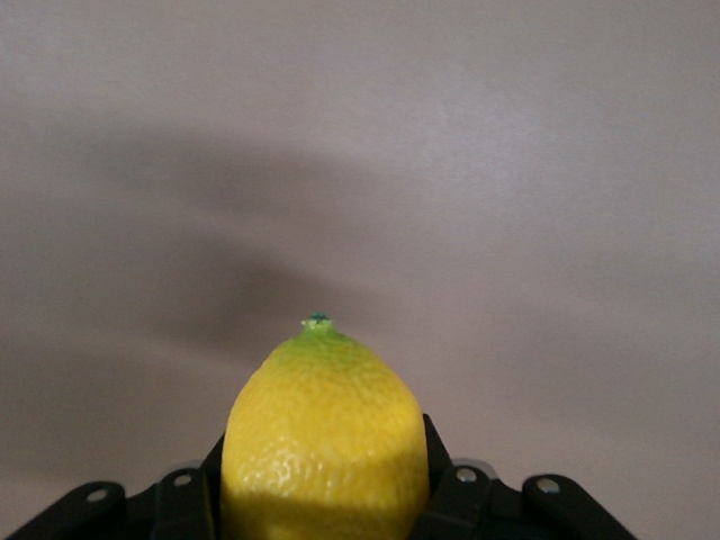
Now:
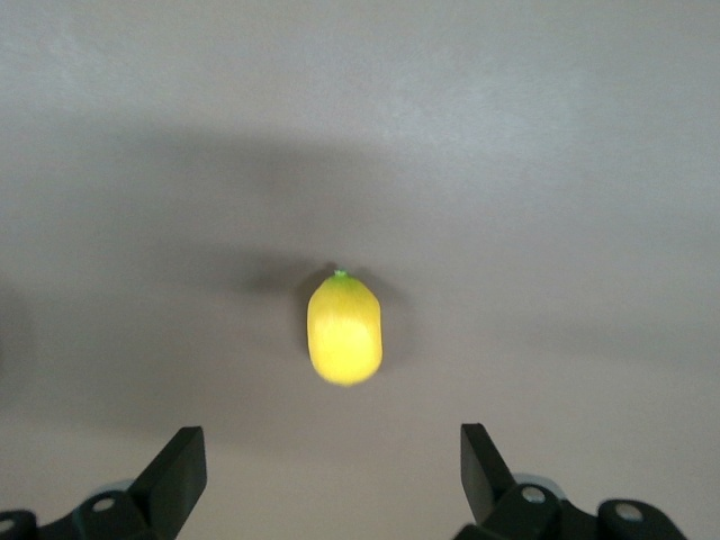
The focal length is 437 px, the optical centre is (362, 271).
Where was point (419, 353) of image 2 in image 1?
[450, 373]
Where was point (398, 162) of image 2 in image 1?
[450, 143]
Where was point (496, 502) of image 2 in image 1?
on the gripper
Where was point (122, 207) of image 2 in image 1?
[106, 170]
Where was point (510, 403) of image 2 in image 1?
[548, 437]
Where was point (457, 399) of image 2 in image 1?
[488, 430]
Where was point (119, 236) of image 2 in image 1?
[100, 206]
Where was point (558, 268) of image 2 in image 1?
[619, 282]
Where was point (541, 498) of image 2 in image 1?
on the gripper
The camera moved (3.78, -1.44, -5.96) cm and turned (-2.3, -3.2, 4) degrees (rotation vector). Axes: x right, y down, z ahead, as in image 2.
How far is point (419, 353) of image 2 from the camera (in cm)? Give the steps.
In image 1: (450, 373)
Lens distortion: small
Corrected for the turn = (450, 373) rotated by (2.3, 3.2, -4) degrees = (481, 349)
Shift in x = 481 − 419 = 62 px
Pixels from centre = 481 − 362 = 119 px
Depth = (focal length × move right − pixels from centre × move ahead) / shift = (437 × 3.78 − 119 × (-5.96)) / 62 = (1651.86 − (-709.24)) / 62 = 2361.1 / 62 = 38.1 cm
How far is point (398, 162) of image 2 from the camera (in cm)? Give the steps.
In image 1: (450, 143)
Lens distortion: small
Corrected for the turn = (450, 143) rotated by (2.3, 3.2, -4) degrees = (467, 115)
Shift in x = 467 − 398 = 69 px
Pixels from centre = 467 − 362 = 105 px
Depth = (focal length × move right − pixels from centre × move ahead) / shift = (437 × 3.78 − 105 × (-5.96)) / 69 = (1651.86 − (-625.8)) / 69 = 2277.66 / 69 = 33.0 cm
